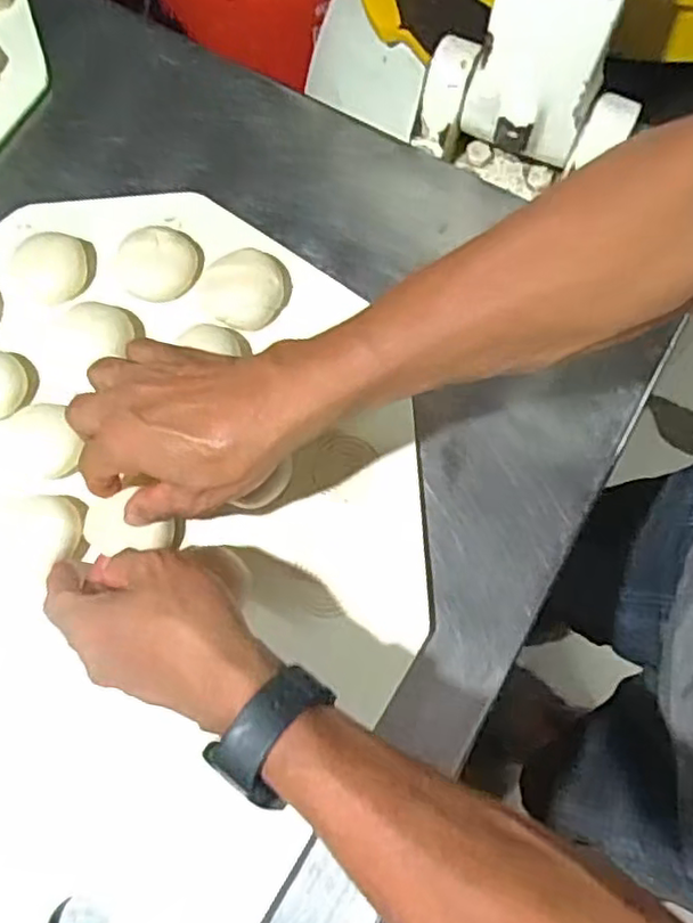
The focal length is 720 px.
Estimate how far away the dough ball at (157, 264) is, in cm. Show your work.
Endpoints: (113, 264), (202, 264)
Actual size ≈ 6.0 cm
Size in pixels = 202 − 113 = 89 px
Depth = focal length × actual size / size in pixels = 720 × 6.0 / 89 = 48.5 cm
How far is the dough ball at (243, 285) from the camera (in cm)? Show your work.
Endpoints: (196, 290), (290, 290)
Actual size ≈ 6.3 cm
Size in pixels = 290 − 196 = 94 px
Depth = focal length × actual size / size in pixels = 720 × 6.3 / 94 = 48.3 cm
